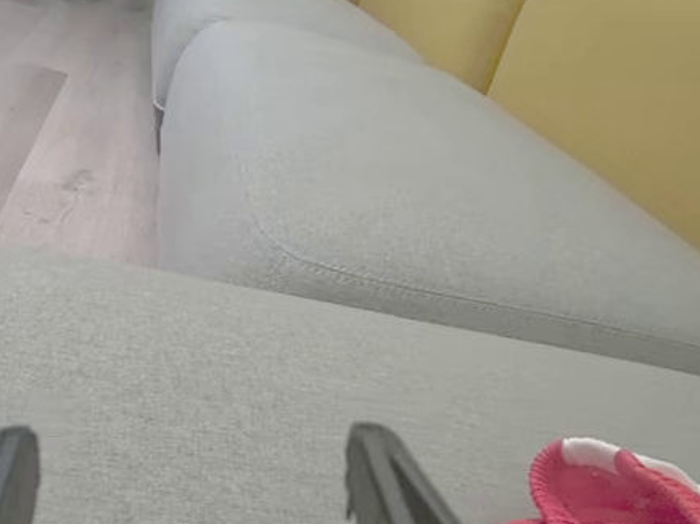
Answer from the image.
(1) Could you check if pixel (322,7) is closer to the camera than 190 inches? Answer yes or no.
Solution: yes
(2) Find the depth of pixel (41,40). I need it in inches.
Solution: 99 inches
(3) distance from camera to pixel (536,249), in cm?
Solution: 73 centimetres
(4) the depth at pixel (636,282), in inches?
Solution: 30 inches
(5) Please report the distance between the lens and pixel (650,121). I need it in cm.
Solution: 119 centimetres
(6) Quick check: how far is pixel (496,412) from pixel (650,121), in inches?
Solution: 36 inches
